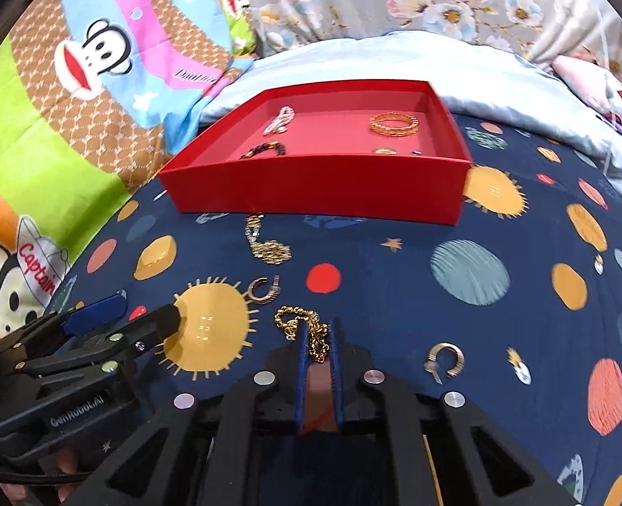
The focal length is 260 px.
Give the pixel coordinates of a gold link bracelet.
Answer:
[314, 326]

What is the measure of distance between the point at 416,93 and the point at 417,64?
26.7 centimetres

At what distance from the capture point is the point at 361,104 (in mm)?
320

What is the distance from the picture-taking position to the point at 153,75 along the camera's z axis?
40.4 cm

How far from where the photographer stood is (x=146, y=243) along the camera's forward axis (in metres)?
0.214

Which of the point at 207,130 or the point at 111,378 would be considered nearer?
the point at 111,378

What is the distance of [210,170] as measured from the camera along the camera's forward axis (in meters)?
0.178

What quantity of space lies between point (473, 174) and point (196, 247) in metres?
0.245

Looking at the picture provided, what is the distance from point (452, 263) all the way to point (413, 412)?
0.343 ft

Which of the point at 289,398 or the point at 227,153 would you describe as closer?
the point at 289,398

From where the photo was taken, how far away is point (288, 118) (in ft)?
1.090

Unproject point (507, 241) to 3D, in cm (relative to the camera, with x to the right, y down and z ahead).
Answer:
(13.3, -0.9, 14.1)

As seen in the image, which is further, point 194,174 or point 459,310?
point 194,174

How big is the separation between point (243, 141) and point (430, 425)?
34.6 cm

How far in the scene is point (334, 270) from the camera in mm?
153

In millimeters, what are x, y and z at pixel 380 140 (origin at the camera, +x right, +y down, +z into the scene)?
(74, -122, 256)

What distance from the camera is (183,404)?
61mm

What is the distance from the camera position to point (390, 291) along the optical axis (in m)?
0.136
